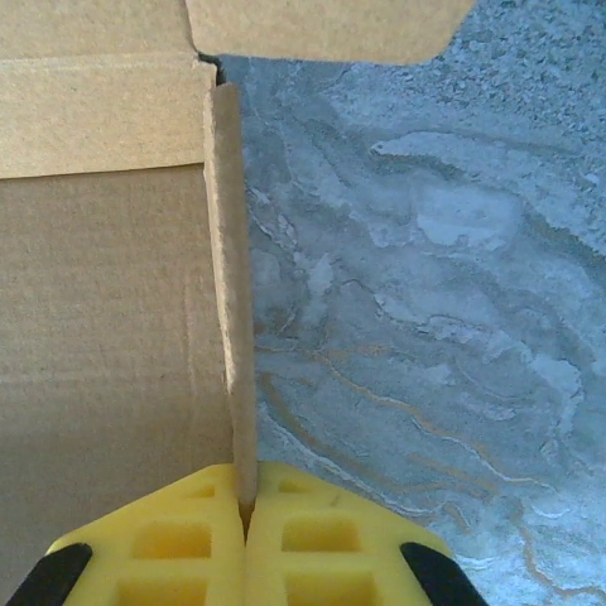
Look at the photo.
- The gripper should point straight at the box located at <43, 331>. How far must it move in each in-plane direction?
a: right by 1.8 inches, then up by 0.7 inches b: left by 1.8 inches, then up by 0.7 inches
- b
- How far into the scene is the box located at <43, 331>, counting from the camera?
a: 4.5 inches b: 9.4 inches c: 2.2 inches d: 19.7 inches
- a
